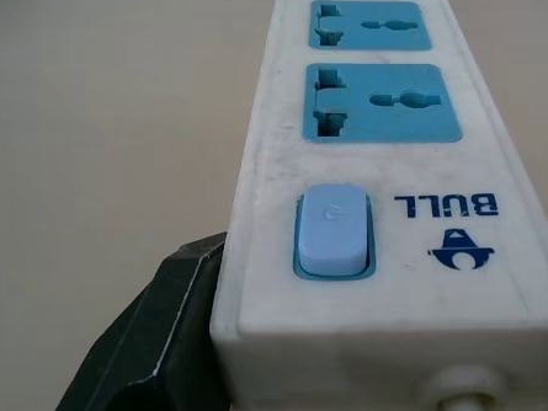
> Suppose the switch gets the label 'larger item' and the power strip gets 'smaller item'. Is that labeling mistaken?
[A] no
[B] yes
B
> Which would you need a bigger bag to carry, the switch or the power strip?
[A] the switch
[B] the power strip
B
